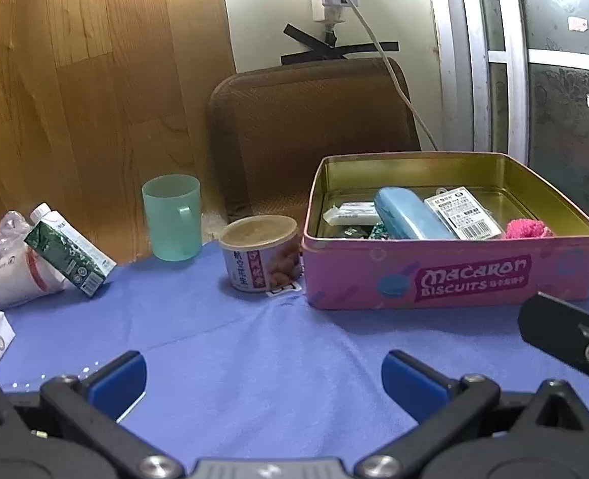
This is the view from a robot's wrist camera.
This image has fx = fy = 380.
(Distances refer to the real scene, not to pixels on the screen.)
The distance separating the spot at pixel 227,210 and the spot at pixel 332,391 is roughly 39 centimeters.
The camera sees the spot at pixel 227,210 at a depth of 59 centimeters.
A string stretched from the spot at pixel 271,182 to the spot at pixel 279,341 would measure 33 centimeters.
